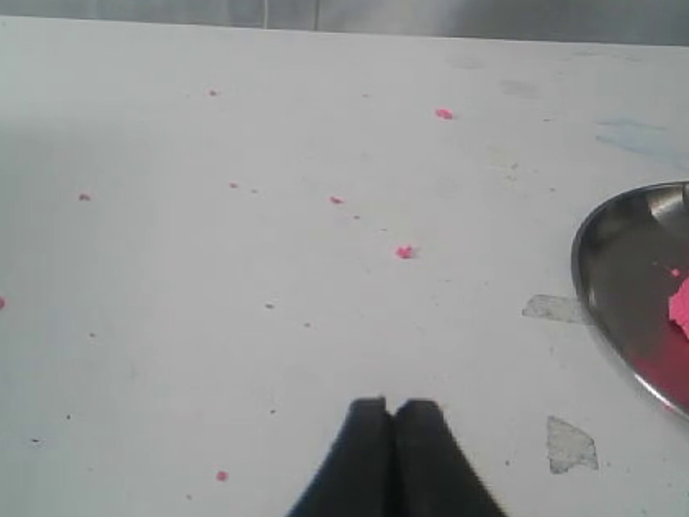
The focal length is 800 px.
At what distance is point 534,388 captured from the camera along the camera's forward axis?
1.206ft

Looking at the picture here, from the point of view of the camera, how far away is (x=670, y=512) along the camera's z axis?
32.1 centimetres

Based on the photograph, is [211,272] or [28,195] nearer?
[211,272]

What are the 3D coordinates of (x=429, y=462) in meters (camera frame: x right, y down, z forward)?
(0.010, 0.024, 0.095)

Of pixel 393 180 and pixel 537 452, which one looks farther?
pixel 393 180

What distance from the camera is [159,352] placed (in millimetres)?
369

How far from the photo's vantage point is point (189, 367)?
1.190ft

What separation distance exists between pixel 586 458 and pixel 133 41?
19.59 inches

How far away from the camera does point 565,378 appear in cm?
37.4

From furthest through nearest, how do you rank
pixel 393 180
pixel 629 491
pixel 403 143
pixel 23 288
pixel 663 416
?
pixel 403 143 > pixel 393 180 > pixel 23 288 > pixel 663 416 > pixel 629 491

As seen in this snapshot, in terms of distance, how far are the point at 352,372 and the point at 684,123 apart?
0.41 metres

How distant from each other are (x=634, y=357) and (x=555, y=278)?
0.07 m

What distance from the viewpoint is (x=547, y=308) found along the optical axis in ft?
1.36

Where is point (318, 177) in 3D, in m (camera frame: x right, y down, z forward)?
(-0.016, -0.051, 0.507)

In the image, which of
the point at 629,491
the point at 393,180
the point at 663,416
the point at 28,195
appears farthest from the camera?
the point at 393,180

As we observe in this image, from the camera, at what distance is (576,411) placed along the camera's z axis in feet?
1.18

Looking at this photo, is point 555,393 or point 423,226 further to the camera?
point 423,226

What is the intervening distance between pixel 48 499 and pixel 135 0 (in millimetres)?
560

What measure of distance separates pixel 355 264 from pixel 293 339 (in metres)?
0.07

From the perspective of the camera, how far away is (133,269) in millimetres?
414

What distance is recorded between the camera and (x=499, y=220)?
19.02 inches

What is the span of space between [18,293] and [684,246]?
0.37 m

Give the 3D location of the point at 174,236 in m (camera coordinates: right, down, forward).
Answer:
(-0.092, -0.012, 0.441)
